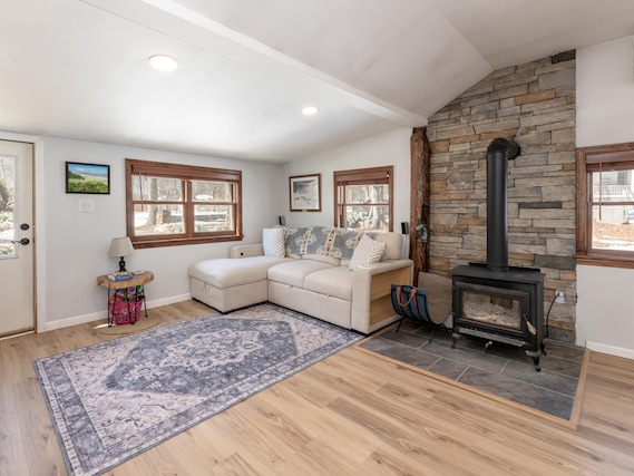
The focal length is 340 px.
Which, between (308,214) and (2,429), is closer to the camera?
(2,429)

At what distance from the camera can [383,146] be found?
4321 mm

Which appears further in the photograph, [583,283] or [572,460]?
[583,283]

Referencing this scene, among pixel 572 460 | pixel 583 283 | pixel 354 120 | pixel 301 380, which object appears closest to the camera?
pixel 572 460

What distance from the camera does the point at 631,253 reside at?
2962 mm

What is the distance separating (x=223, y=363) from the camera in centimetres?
274

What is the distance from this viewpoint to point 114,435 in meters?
1.87

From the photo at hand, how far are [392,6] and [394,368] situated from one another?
2.55m

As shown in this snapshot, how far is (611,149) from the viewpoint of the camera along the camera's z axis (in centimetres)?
290

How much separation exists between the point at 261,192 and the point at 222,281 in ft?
6.75

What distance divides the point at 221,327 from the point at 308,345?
104 cm

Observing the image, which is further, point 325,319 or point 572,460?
point 325,319

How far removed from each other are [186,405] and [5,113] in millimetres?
2790

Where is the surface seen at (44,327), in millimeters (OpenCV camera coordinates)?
(-2876, 938, 3411)

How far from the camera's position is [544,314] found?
10.3 ft

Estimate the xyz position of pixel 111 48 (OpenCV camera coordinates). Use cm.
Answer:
(-126, -116, 201)

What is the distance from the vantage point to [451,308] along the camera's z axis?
333 centimetres

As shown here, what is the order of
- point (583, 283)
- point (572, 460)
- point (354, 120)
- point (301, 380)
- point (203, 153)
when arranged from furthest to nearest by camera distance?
point (203, 153), point (354, 120), point (583, 283), point (301, 380), point (572, 460)

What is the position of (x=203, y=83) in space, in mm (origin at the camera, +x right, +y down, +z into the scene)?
(-890, -1207, 2585)

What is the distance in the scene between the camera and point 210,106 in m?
3.03

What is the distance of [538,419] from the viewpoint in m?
2.08

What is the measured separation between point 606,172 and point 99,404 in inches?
172

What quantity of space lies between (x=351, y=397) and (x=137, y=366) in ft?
5.73
